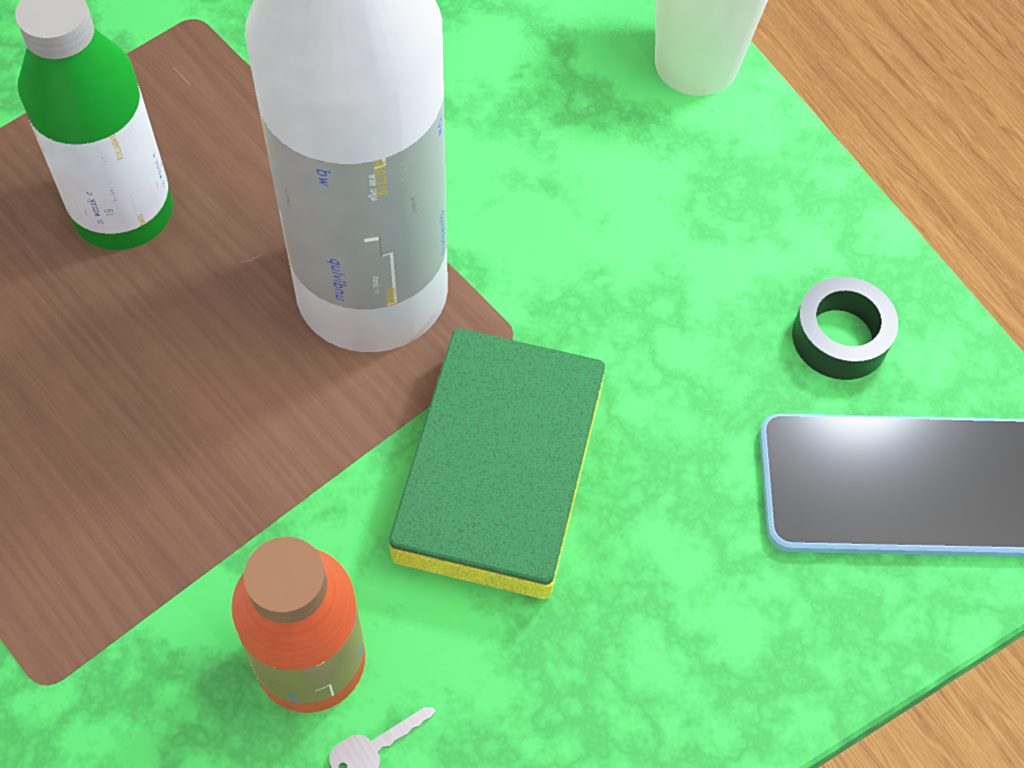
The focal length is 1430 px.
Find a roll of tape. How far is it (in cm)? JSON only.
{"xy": [856, 304], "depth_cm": 71.0}
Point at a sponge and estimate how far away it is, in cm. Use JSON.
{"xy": [498, 463], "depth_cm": 64.5}
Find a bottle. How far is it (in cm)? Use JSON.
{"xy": [299, 625], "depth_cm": 54.2}
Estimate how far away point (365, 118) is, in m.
0.544
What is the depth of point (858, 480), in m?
0.665
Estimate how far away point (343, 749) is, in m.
0.603
